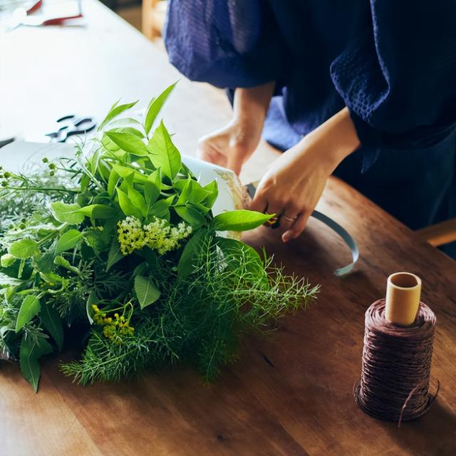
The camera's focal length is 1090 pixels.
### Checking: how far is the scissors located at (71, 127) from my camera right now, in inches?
Roughly 69.1 in

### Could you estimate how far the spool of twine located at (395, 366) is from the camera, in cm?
Roughly 119.5 cm

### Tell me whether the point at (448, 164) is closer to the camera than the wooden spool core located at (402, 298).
No

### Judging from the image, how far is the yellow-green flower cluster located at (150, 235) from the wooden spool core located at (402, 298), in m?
Roughly 0.296 m

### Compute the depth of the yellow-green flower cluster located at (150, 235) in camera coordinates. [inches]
Roughly 49.3 in

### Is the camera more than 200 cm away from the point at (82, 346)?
No

